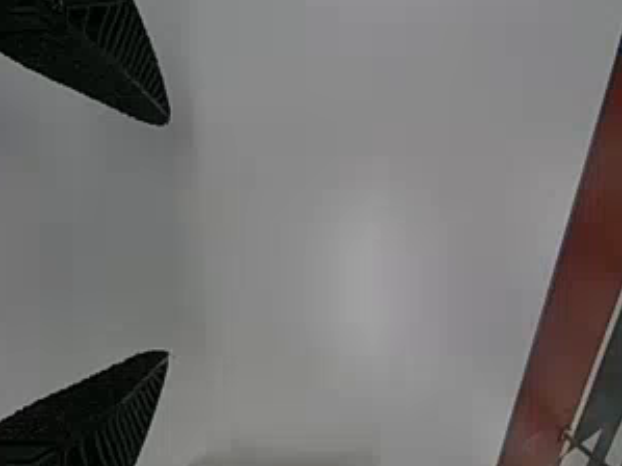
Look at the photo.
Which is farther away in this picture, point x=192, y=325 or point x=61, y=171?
point x=192, y=325
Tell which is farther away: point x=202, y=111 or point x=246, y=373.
point x=246, y=373
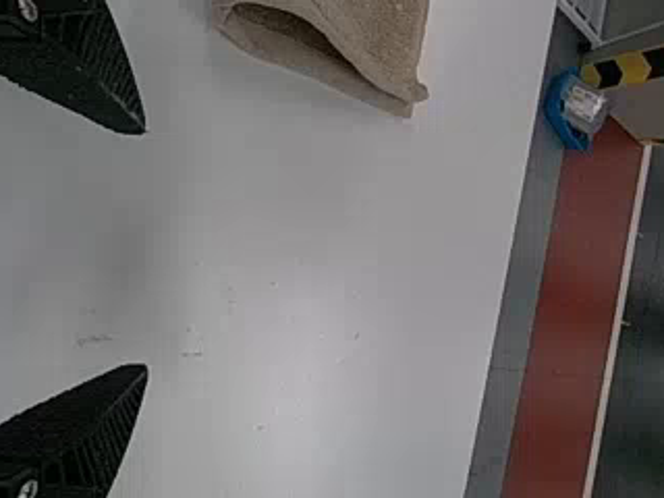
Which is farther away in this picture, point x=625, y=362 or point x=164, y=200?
point x=625, y=362
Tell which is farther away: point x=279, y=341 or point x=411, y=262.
point x=411, y=262
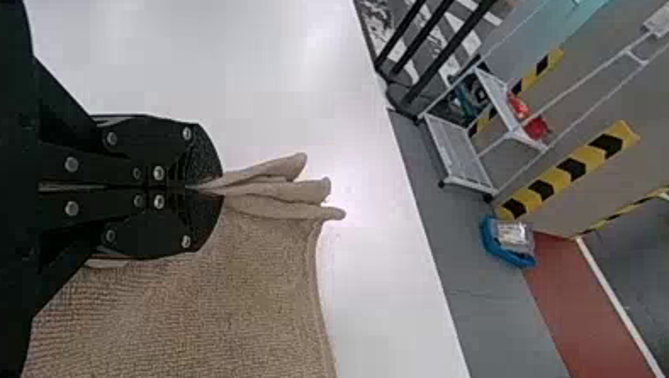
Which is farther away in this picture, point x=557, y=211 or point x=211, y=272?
point x=557, y=211
